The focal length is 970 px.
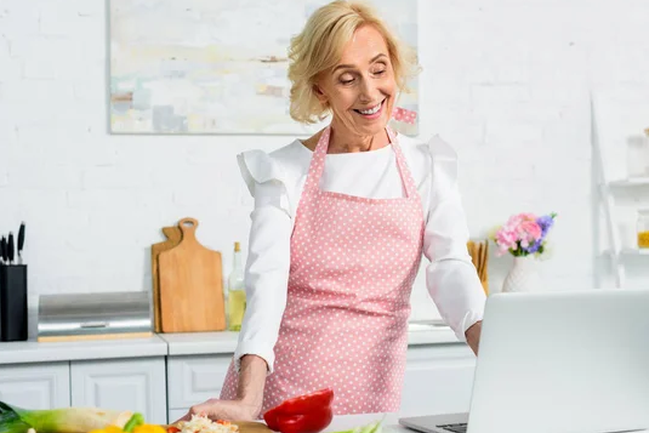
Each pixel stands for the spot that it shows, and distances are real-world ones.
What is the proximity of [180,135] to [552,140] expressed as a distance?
61.6 inches

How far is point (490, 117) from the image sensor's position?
4021 millimetres

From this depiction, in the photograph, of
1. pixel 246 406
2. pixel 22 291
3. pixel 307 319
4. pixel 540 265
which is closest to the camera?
pixel 246 406

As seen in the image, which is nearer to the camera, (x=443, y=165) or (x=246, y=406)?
(x=246, y=406)

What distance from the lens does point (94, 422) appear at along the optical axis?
1522 millimetres

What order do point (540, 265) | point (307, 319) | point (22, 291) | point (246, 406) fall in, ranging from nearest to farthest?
1. point (246, 406)
2. point (307, 319)
3. point (22, 291)
4. point (540, 265)

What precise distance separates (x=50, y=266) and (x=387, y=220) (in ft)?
5.71

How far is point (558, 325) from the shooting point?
1.51 metres

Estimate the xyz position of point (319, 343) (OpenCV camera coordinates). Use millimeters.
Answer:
(-11, 294, 2236)

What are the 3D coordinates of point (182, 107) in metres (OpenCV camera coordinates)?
(-0.53, -0.41, 3.67)

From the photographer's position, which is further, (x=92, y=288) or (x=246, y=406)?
(x=92, y=288)

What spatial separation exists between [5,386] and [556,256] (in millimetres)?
2249

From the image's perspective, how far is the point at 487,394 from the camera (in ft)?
4.92

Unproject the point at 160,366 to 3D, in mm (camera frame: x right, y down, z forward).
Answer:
(-539, 495, 3194)

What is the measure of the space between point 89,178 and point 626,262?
225cm

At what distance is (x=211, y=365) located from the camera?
3.24 m

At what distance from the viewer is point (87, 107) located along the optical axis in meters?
3.60

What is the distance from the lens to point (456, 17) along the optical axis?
3.97 meters

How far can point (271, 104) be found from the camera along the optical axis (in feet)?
12.3

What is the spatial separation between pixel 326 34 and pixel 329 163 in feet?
1.03

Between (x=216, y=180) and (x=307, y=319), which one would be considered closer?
(x=307, y=319)

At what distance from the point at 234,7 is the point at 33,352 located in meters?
1.49

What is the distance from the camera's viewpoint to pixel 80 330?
10.8ft
